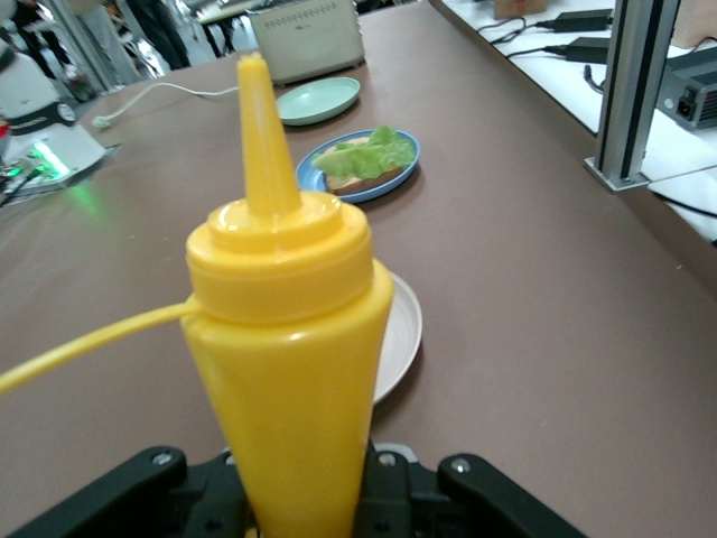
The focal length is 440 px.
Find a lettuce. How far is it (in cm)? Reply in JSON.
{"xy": [384, 151], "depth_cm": 63.5}
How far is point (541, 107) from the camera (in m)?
0.707
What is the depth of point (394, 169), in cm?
62.5
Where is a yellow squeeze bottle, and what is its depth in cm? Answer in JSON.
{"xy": [295, 294], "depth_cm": 7.6}
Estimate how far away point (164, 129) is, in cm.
108.0
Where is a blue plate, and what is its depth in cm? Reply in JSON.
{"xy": [309, 178], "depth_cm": 67.7}
